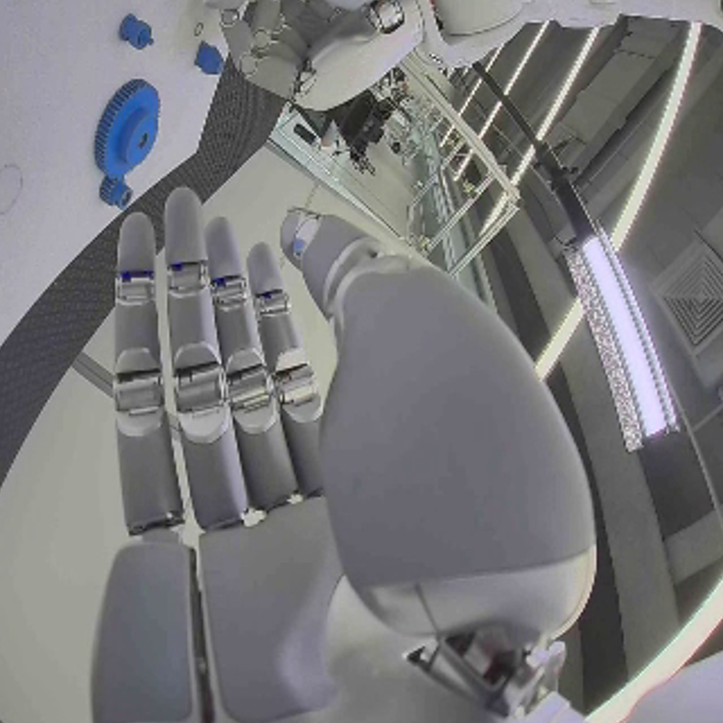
### What's the camera depth reading for point (613, 459)? A rough figure will do.
around 1.9 m

### From this vantage point, how far off is point (599, 504)? A rough figure will do.
around 2.0 m

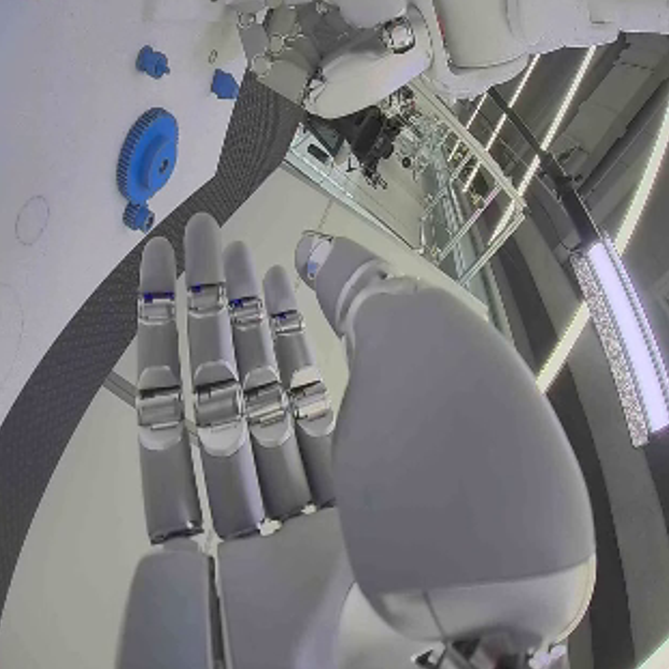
### What's the camera depth reading for point (594, 411)? A rough figure will do.
around 1.8 m

### From this vantage point, how far off is point (115, 306)? A rough figure will do.
around 0.3 m

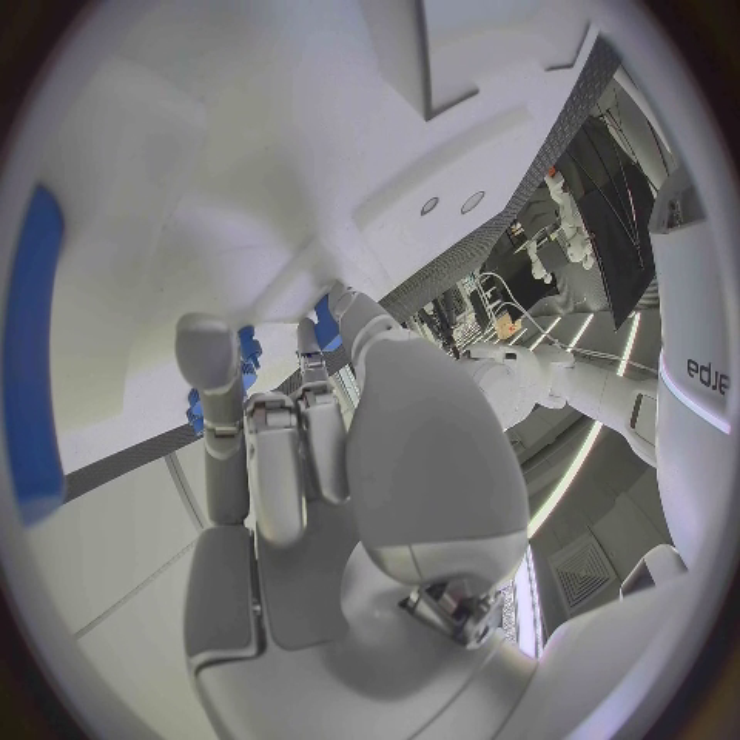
### What's the camera depth reading for point (406, 202)? A rough figure will do.
around 0.1 m

### From this vantage point, how far off is point (481, 190)? A rough figure will do.
around 0.1 m

